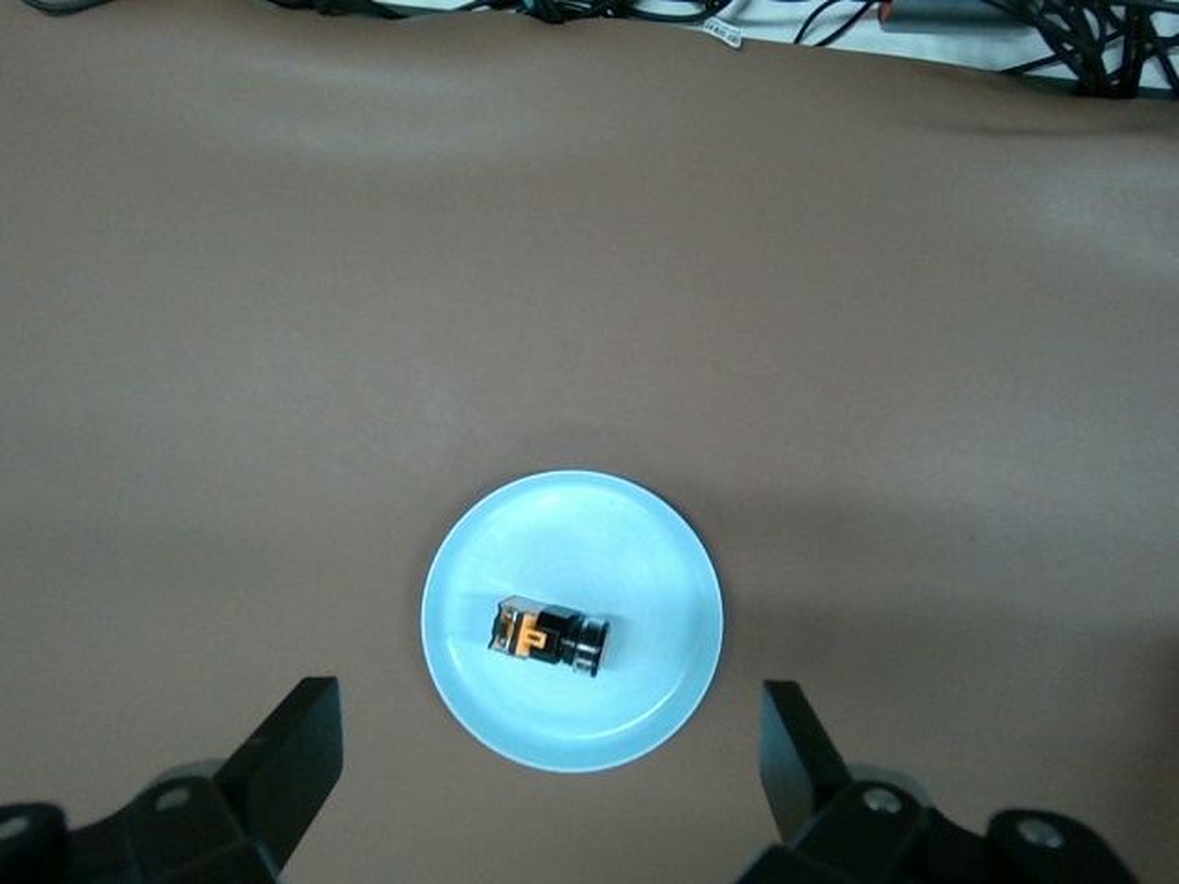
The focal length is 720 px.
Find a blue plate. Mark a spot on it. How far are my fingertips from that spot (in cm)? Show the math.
Where the fingertips would meet: pixel (550, 719), depth ≈ 16.4 cm
Blue plate: pixel (583, 542), depth ≈ 45.5 cm
Ahead = object depth - fingertip depth = 45.5 - 16.4 = 29.1 cm
Right of the fingertips ≈ 0.3 cm
Down from the fingertips ≈ -0.4 cm
Total distance = √(ahead² + right² + down²) = √(29.1² + 0.3² + (-0.4)²) = 29.1 cm
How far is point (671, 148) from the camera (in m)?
0.465
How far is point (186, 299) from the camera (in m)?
0.472
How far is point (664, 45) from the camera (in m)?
0.467
